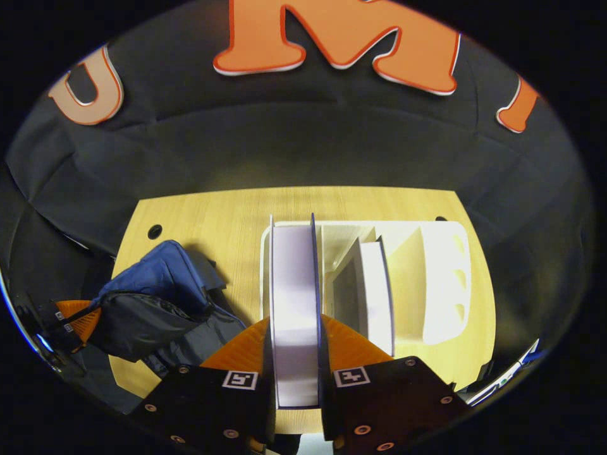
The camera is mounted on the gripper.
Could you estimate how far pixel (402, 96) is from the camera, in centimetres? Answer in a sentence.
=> From where the picture was taken, pixel (402, 96) is about 23.0 centimetres away.
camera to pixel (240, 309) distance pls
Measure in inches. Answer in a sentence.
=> Pixel (240, 309) is at a depth of 15.5 inches.
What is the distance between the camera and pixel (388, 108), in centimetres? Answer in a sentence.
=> Pixel (388, 108) appears at a camera distance of 26.4 centimetres.
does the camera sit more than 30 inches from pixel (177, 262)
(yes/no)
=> No
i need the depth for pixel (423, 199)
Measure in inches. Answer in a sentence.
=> The distance from the camera to pixel (423, 199) is 21.6 inches.
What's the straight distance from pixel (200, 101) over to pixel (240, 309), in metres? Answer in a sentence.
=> The direct distance between pixel (200, 101) and pixel (240, 309) works out to 0.469 metres.
